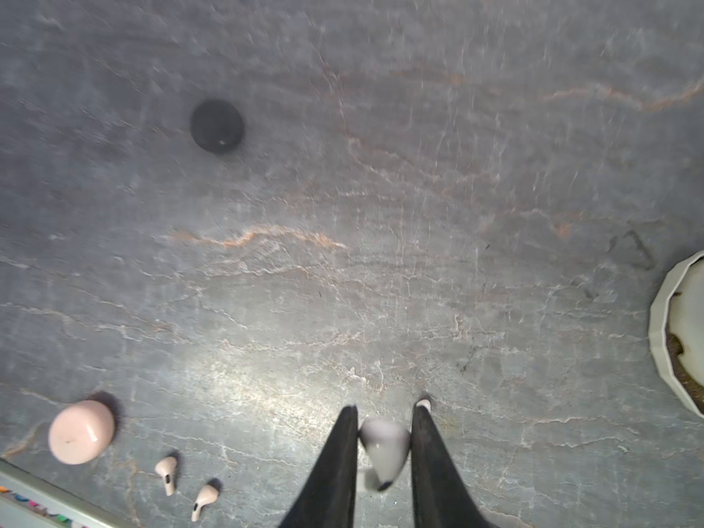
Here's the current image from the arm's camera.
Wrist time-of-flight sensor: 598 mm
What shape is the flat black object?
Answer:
Round, like a disc
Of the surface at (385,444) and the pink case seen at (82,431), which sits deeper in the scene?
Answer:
the pink case seen at (82,431)
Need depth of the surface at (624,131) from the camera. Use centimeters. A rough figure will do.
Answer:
27 cm
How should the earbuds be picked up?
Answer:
Gently, by the stem
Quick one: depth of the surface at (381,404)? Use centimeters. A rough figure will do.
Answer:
29 cm
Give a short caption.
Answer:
Gripper over a grey marbled surface
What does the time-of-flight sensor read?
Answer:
598 mm
